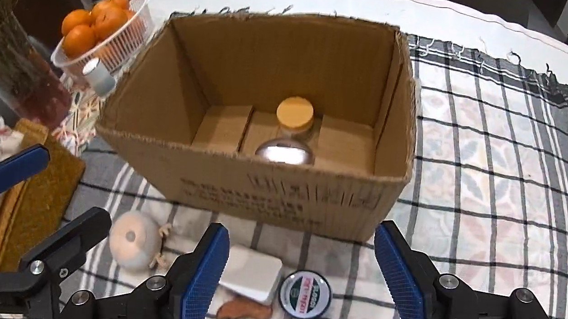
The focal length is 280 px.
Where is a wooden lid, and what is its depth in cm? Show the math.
Location: (293, 114)
Opposite edges: (276, 113), (313, 113)
Span in the image = 313 - 276 = 37 px
Actual span ≈ 4.1 cm
Depth = focal length * actual span / span in the image = 280 * 4.1 / 37 = 31.0 cm
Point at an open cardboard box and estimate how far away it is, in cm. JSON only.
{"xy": [277, 200], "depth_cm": 19.9}
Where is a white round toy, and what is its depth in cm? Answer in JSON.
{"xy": [132, 243], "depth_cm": 24.8}
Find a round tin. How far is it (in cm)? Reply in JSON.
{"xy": [304, 292], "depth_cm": 23.2}
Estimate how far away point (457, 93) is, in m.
0.363
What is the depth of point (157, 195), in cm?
31.1
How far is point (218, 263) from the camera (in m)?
0.101
